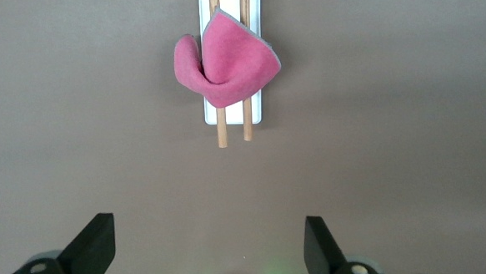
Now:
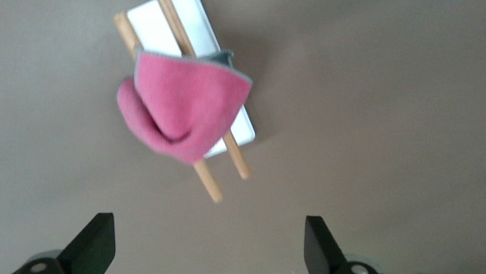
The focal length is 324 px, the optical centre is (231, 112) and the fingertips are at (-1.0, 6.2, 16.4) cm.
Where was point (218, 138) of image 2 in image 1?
[244, 96]
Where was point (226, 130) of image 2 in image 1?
[251, 93]
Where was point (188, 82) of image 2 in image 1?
[240, 45]
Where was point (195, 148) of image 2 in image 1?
[227, 93]
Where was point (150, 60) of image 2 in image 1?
[223, 18]
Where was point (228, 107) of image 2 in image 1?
[260, 75]
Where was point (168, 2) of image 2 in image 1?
out of view
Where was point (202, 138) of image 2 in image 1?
[235, 88]
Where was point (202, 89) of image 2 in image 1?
[248, 55]
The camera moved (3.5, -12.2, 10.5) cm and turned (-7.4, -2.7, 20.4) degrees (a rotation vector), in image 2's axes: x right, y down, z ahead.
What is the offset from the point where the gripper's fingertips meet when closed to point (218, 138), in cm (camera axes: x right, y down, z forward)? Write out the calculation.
Match in image 1: (244, 96)
Lens distortion: small
Without the rotation = (244, 96) rotated by (7.4, 2.7, -20.4) degrees = (245, 48)
Disparity in y = 48 - 138 = -90 px
Pixels from centre = 48 - 112 = -64 px
Depth = (focal length · move down - pixels from centre · move ahead) / disparity = (324 · (-12.2) - (-64) · 10.5) / (-90) = (-3952.8 - (-672)) / (-90) = -3280.8 / (-90) = 36.5 cm
Right of the camera = (x - centre x) · depth / focal length = (218 - 231) · 36.5 / 324 = -1.5 cm
Down from the camera = (y - centre y) · depth / focal length = (138 - 112) · 36.5 / 324 = 2.9 cm
Offset = (right, down, depth) - fingertips = (-1.5, 2.9, 36.5) - (-1.0, 6.2, 16.4) = (-0.5, -3.3, 20.1) cm
Between the fingers? no
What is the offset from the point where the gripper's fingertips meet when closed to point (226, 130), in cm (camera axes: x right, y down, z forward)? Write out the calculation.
Match in image 1: (251, 93)
Lens distortion: small
Without the rotation = (251, 93) rotated by (7.4, 2.7, -20.4) degrees = (251, 43)
Disparity in y = 43 - 130 = -87 px
Pixels from centre = 43 - 112 = -69 px
Depth = (focal length · move down - pixels from centre · move ahead) / disparity = (324 · (-12.2) - (-69) · 10.5) / (-87) = (-3952.8 - (-724.5)) / (-87) = -3228.3 / (-87) = 37.1 cm
Right of the camera = (x - centre x) · depth / focal length = (226 - 231) · 37.1 / 324 = -0.6 cm
Down from the camera = (y - centre y) · depth / focal length = (130 - 112) · 37.1 / 324 = 2.1 cm
Offset = (right, down, depth) - fingertips = (-0.6, 2.1, 37.1) - (-1.0, 6.2, 16.4) = (0.4, -4.1, 20.7) cm
Between the fingers? no
